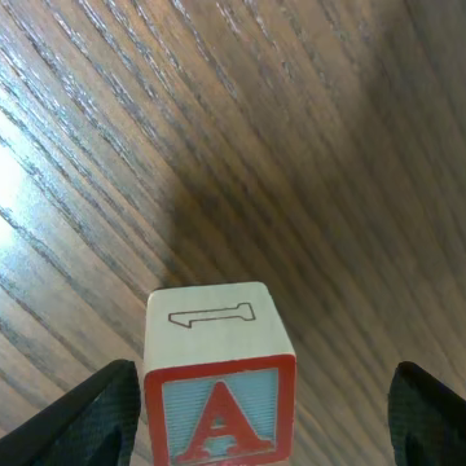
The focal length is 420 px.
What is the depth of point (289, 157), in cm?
10.1
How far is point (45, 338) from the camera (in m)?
0.10
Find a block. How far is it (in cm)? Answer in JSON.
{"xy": [219, 373], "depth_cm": 8.1}
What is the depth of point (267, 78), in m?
0.09
